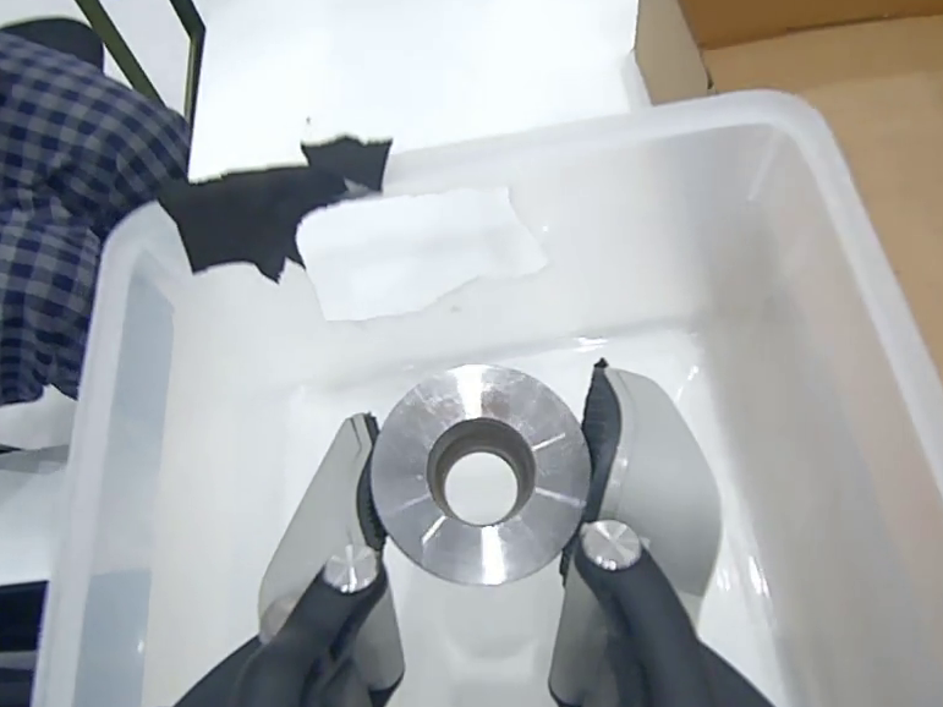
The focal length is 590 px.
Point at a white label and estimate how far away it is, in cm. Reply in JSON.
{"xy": [420, 251], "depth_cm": 18.3}
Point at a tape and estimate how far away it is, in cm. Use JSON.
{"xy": [246, 217], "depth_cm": 16.5}
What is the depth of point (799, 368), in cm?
16.0
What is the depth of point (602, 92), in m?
0.295
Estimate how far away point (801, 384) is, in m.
0.160
